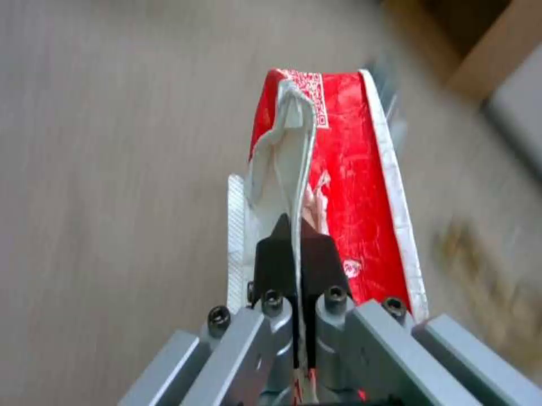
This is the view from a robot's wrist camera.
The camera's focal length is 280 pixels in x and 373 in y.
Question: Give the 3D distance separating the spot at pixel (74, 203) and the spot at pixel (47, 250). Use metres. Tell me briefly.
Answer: I get 0.034 metres.

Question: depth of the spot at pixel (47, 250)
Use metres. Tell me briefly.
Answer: I'd estimate 0.191 metres.

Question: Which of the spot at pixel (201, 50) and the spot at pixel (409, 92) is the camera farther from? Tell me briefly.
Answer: Probably the spot at pixel (409, 92).

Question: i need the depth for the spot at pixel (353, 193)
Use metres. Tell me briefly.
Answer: About 0.154 metres.

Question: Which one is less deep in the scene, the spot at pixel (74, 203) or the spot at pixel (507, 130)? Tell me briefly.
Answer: The spot at pixel (74, 203) is nearer.

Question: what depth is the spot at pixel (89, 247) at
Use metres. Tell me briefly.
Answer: About 0.205 metres from the camera.

